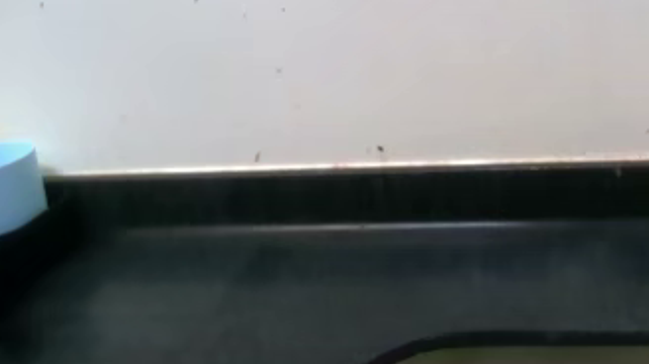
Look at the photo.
Q: In terms of depth, which comes first from the camera: pixel <22, 117> or pixel <264, 268>? Reply in plain English.
A: The nearer to the camera, of pixel <22, 117> and pixel <264, 268>, is pixel <264, 268>.
Q: In terms of depth, which comes first from the camera: pixel <600, 281> or pixel <270, 268>? Reply in plain English.
A: The nearer to the camera, of pixel <600, 281> and pixel <270, 268>, is pixel <600, 281>.
Q: How far is pixel <198, 181> from me, looking through this camera? Answer in inches. Round it. Reply in plain English.
A: Pixel <198, 181> lies at roughly 21 in from the camera.
